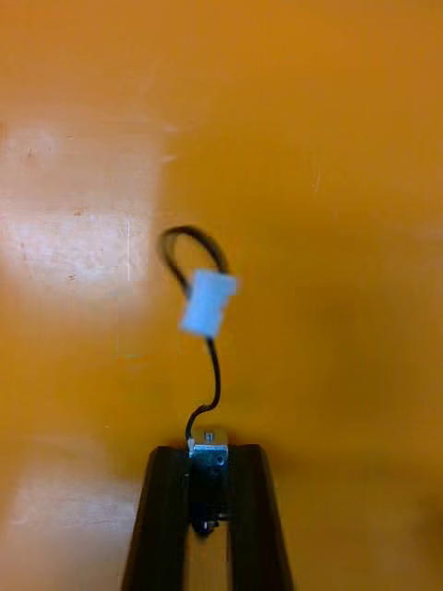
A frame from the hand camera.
1. What's the camera depth reading for the white plastic connector @ (208, 304)? Report lengths in centimeters.
10.1 cm
2. Guess how far the surface at (411, 162) is from the lens. Report lengths in centimeters.
9.8 cm
3. Distance, the surface at (189, 278) to the white plastic connector @ (208, 304)? Report lengths in centimeters.
0.9 cm
4. How far off is the surface at (50, 182) from whoever took this picture? Report lengths in centimeters.
10.1 cm
